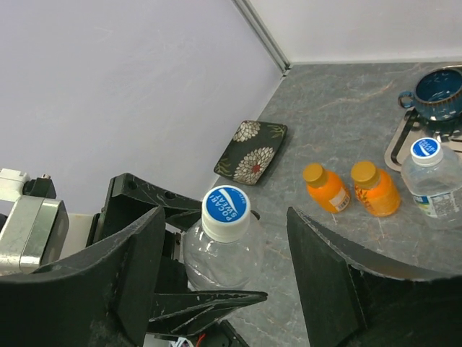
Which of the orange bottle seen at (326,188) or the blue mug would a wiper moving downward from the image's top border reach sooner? the blue mug
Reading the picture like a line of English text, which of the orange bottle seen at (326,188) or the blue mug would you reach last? the blue mug
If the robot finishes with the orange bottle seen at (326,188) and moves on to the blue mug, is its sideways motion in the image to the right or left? right
